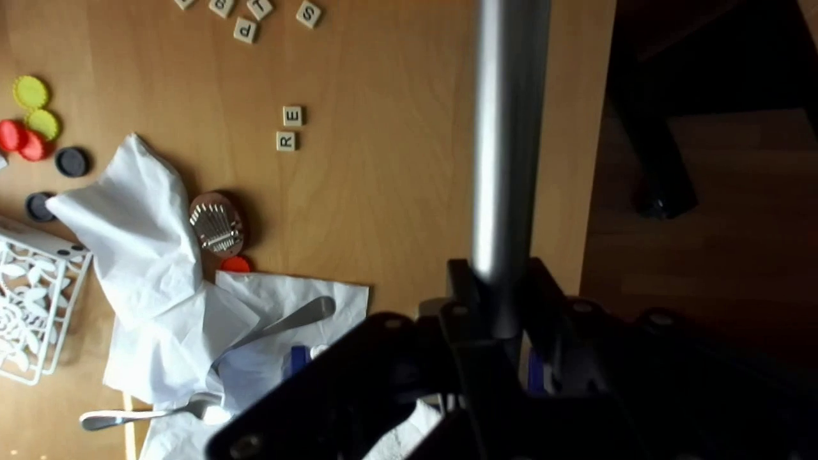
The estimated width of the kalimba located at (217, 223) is 5 cm.
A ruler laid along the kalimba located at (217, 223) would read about 7 cm.
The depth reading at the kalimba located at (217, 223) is 48 cm.
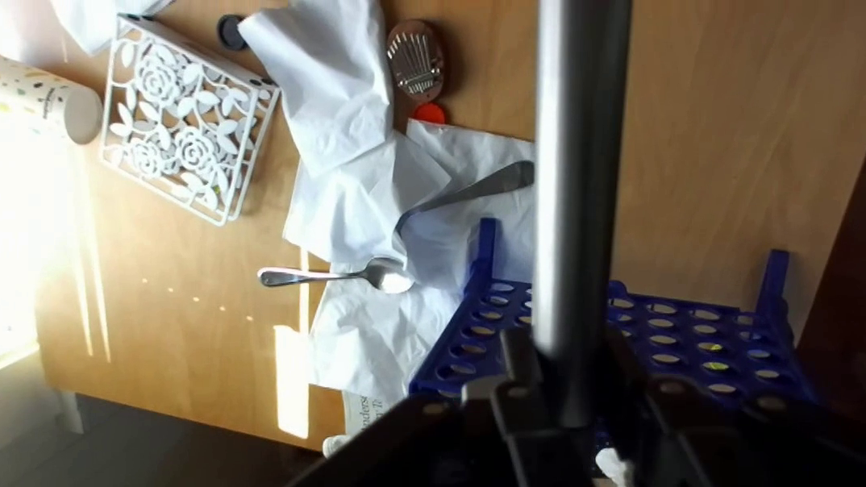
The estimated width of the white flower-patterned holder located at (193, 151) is 16 cm.
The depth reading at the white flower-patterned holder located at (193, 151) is 60 cm.
